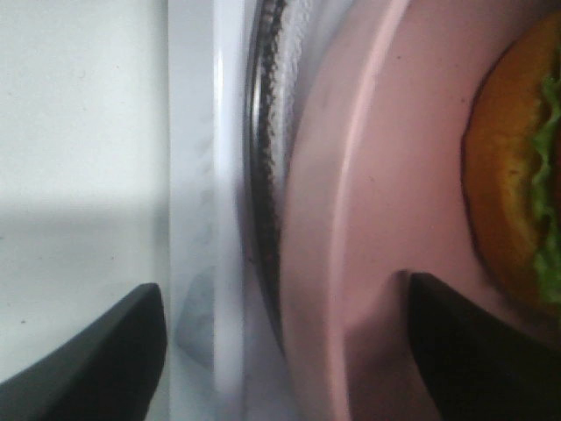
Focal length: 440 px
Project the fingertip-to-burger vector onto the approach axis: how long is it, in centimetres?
1.8
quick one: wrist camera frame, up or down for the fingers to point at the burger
up
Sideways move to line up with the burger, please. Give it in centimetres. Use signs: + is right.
6.7
